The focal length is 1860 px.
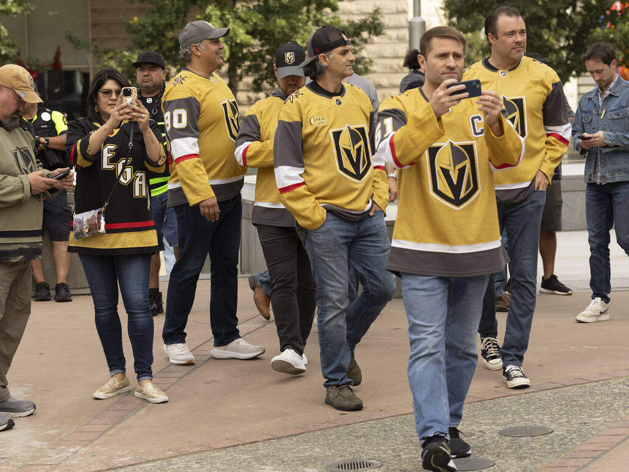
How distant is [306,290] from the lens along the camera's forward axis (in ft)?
38.5

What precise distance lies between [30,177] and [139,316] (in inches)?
49.8

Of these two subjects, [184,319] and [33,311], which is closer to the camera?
[184,319]

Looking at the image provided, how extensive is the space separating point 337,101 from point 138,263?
1.52 metres

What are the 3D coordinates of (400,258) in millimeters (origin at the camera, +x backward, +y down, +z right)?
(-8017, 97, 370)

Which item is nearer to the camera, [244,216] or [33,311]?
[33,311]

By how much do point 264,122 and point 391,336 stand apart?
2720mm

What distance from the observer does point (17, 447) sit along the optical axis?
30.2 ft

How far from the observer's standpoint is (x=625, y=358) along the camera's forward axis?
1175 cm

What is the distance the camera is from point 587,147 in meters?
14.3

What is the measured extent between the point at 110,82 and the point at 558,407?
10.4 ft

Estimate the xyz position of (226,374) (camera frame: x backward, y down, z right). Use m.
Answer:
(-11.70, 0.87, -0.56)

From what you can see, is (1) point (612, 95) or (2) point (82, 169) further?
(1) point (612, 95)

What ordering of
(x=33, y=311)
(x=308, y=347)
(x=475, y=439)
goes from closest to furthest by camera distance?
(x=475, y=439) → (x=308, y=347) → (x=33, y=311)

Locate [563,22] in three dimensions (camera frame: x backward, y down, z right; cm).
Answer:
(-4104, -470, 550)

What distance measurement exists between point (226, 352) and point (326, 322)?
2.53 metres

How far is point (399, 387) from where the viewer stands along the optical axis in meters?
10.8

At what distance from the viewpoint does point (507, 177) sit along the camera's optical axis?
10696 mm

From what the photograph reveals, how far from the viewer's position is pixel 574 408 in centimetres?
972

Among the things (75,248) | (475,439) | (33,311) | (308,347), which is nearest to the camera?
(475,439)

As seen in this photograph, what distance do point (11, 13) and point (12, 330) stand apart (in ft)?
104

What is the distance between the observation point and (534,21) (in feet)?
133

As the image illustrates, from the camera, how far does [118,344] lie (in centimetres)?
1086
